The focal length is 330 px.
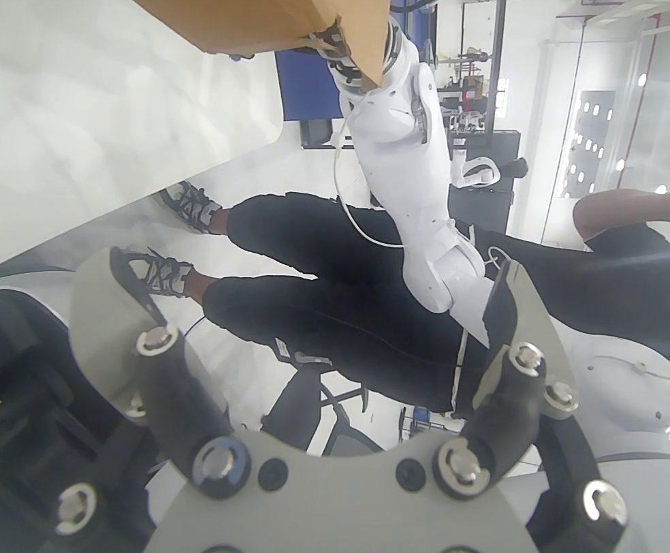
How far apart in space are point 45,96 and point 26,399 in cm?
61.6

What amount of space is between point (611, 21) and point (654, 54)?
3.212 feet

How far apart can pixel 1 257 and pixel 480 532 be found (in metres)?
0.33

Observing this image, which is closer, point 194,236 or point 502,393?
point 502,393

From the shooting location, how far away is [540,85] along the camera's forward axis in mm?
5618

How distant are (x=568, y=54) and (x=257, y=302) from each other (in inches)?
298.15

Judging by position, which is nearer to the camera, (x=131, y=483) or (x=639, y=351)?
(x=131, y=483)

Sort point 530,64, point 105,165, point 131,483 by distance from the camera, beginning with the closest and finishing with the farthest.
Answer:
point 131,483 → point 105,165 → point 530,64

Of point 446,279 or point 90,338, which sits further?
point 446,279

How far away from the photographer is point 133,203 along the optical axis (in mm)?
1042

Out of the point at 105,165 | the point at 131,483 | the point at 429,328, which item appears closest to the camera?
the point at 131,483

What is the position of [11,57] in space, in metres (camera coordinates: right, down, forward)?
(-0.238, -0.158, 0.212)

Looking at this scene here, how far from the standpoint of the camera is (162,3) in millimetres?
133

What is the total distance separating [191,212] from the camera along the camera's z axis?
1.17 metres

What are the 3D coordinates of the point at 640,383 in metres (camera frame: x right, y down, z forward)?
(0.314, 0.111, 0.316)

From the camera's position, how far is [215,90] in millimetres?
402

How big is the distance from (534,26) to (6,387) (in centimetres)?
792.1

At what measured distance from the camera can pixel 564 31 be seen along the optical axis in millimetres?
5177

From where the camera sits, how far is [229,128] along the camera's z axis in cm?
43.8

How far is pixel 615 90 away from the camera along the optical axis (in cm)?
530.9

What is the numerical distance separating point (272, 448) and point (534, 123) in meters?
7.64

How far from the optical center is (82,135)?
27.1 cm

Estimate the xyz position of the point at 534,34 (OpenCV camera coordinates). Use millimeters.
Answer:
(3685, -4443, 5313)
